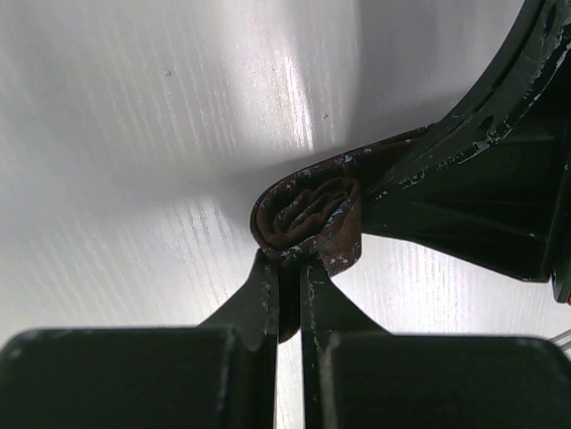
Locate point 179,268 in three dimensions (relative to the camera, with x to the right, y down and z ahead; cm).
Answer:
(-4.8, 2.4, 17.9)

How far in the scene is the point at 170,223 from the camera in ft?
0.553

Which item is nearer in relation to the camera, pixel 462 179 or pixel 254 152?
pixel 462 179

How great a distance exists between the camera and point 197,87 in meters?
0.150

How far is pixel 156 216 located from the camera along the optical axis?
16.5 centimetres

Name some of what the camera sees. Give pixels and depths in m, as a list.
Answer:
- small loose coil (308, 210): 0.145 m

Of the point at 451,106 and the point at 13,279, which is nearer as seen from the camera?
the point at 13,279

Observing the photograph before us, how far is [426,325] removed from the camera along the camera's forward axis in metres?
0.260

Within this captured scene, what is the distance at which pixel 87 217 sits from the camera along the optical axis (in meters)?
0.156

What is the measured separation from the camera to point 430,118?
0.632 feet

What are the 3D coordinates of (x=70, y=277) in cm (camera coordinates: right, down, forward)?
(-8.9, 2.6, 16.4)

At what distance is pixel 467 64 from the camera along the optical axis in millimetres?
187

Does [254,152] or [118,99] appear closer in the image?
[118,99]

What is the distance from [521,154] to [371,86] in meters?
0.076

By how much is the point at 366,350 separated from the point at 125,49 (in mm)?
140

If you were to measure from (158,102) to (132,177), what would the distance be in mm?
31

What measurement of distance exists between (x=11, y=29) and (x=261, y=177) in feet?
0.329

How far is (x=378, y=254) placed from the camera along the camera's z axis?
0.220 meters
